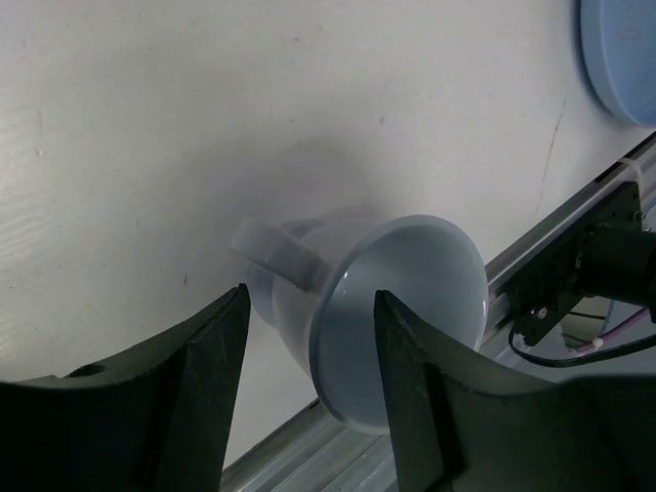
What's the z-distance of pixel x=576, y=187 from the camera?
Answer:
0.360 metres.
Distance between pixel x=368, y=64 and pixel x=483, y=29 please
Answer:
It's about 0.102 metres.
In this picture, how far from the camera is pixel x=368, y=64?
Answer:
I'd estimate 0.233 metres.
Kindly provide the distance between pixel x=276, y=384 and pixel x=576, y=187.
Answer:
It's about 0.315 metres.
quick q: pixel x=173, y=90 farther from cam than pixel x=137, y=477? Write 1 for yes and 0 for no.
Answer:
1
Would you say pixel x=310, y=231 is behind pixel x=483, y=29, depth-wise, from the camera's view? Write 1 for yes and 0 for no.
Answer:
0
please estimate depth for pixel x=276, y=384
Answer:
About 0.236 metres from the camera.
